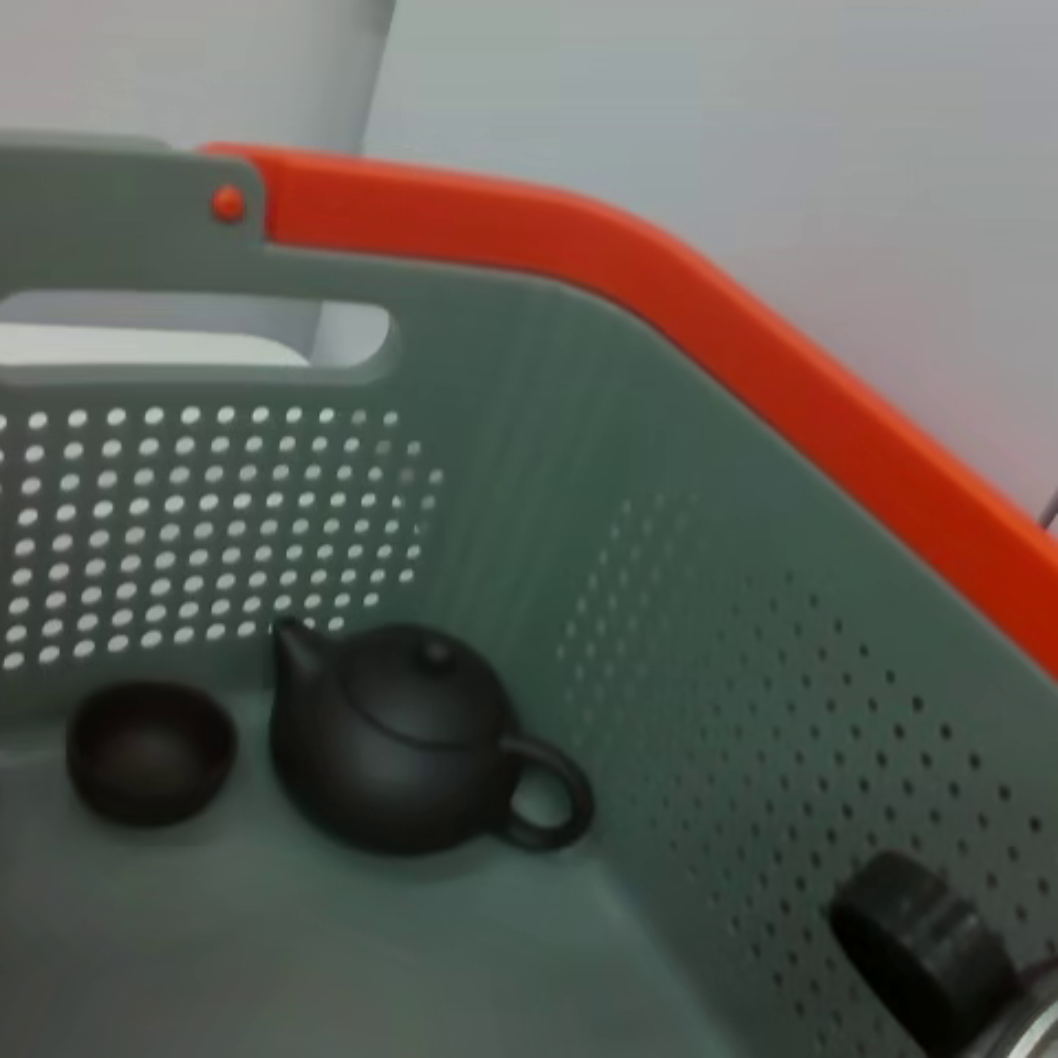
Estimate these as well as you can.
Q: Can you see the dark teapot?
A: Yes.
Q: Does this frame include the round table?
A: No.
